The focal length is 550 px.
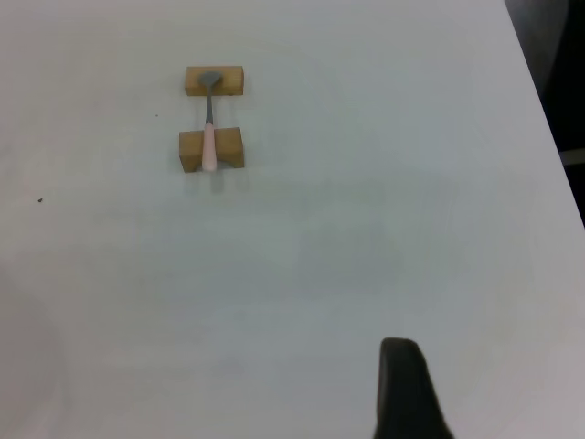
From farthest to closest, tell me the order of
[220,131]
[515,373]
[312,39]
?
[312,39]
[220,131]
[515,373]

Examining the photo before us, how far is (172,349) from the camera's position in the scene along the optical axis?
474 mm

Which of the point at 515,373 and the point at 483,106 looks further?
the point at 483,106

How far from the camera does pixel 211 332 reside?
1.580 ft

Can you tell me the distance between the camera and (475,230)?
0.530 meters

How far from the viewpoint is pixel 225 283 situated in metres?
0.503

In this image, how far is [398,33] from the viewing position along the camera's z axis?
2.144 ft

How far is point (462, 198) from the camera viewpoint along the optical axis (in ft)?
1.794

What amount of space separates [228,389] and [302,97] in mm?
318

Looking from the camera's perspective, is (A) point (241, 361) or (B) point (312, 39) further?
(B) point (312, 39)

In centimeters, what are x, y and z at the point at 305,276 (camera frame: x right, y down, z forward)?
(1.7, 4.8, 50.7)

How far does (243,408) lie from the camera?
1.481 feet

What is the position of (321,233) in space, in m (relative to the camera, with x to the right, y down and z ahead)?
(0.032, 0.009, 0.528)

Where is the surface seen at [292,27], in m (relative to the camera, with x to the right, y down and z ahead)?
(0.006, -0.231, 0.658)

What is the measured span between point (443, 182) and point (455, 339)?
0.161m

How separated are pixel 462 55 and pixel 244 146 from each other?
0.903 ft

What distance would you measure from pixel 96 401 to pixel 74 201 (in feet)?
0.641

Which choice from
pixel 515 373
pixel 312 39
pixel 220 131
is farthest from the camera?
pixel 312 39

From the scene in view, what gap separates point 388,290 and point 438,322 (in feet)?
0.166

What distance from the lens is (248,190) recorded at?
55.0 centimetres

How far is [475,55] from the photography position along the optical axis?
0.637m

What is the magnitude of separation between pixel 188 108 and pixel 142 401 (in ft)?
1.001

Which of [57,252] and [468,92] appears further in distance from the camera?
[468,92]
